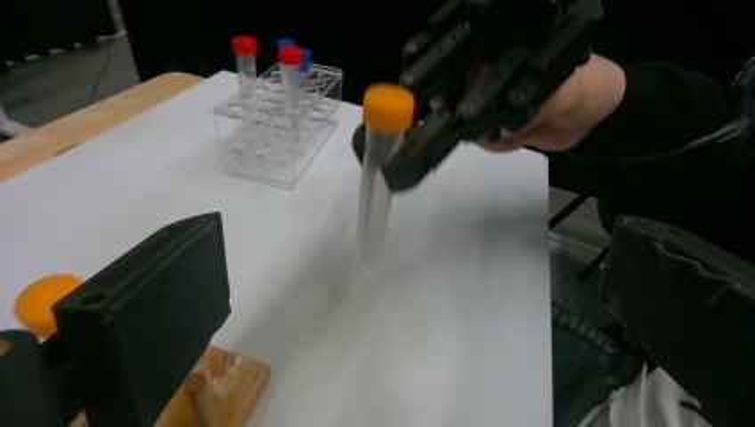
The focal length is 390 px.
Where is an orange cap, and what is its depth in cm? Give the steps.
Position in the image: (389, 98)
Opposite edges: (364, 108), (414, 108)
Size in the image = 414 - 364 = 50 px
Actual size: about 2.1 cm
Distance = focal length * actual size / size in the image = 390 * 2.1 / 50 = 16.4 cm
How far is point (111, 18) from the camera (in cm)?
218.3
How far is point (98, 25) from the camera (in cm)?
213.2
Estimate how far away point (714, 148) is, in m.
0.274
